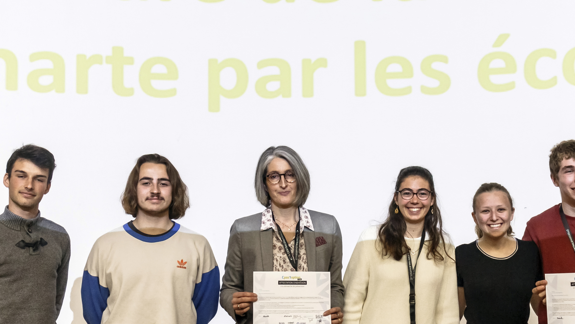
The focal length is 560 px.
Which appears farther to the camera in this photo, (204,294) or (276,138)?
(276,138)

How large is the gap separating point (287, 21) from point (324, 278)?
6.38 feet

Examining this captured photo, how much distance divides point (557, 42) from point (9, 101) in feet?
11.2

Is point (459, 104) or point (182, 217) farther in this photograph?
point (459, 104)

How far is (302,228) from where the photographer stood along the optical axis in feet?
8.12

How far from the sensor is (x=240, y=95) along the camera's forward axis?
3.63 metres

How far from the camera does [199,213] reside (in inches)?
141

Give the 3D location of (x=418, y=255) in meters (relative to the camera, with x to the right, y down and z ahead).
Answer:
(0.58, 0.41, 2.40)

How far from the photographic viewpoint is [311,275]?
2313mm

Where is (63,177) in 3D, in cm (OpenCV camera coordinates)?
(-138, 10, 359)

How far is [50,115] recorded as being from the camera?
11.9 feet

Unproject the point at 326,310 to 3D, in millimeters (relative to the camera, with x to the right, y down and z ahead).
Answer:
(166, 626, 2308)

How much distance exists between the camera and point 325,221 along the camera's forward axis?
2502 mm

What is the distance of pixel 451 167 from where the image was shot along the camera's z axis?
342cm

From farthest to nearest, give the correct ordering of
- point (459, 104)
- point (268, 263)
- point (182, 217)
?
1. point (459, 104)
2. point (182, 217)
3. point (268, 263)

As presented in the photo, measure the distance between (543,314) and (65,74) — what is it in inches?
121

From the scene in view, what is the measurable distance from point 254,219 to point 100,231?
148cm

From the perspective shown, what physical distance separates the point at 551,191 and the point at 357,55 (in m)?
1.48

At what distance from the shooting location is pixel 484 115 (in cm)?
342

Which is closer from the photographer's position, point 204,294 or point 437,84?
point 204,294

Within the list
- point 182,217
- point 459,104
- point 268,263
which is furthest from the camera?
point 459,104

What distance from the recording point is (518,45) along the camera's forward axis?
11.2ft

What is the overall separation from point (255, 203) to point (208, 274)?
3.44 ft
